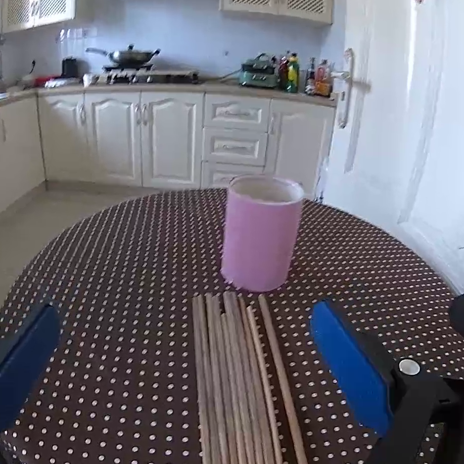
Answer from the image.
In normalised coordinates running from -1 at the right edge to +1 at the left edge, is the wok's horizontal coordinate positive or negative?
Positive

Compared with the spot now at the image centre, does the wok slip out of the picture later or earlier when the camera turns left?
Later

